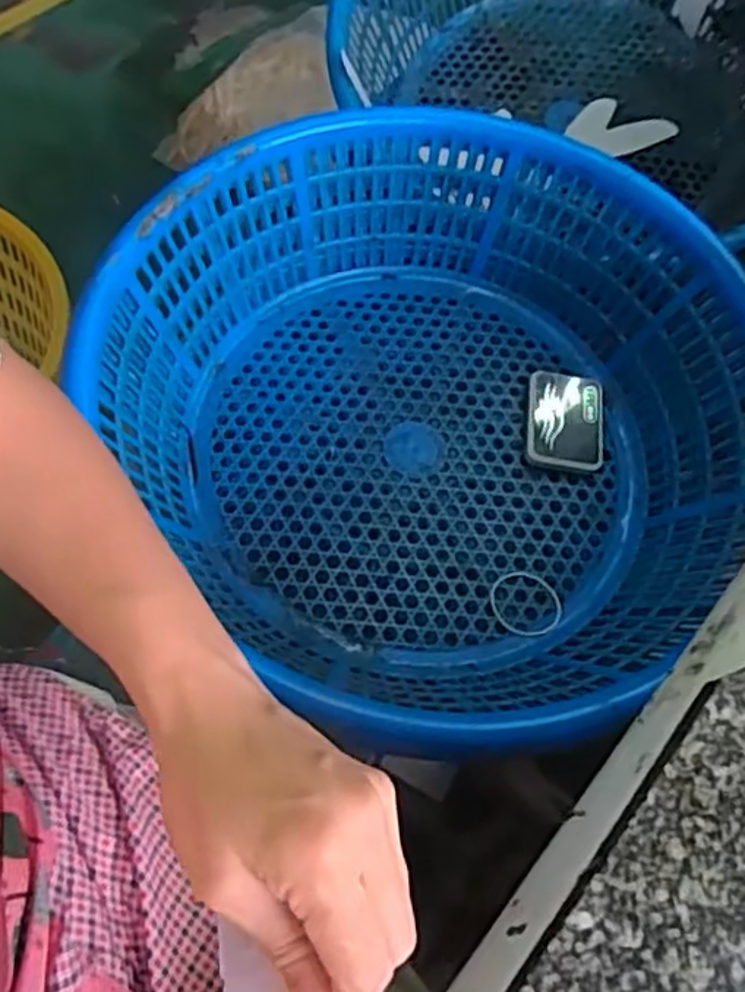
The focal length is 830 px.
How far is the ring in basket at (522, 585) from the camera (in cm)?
67.6
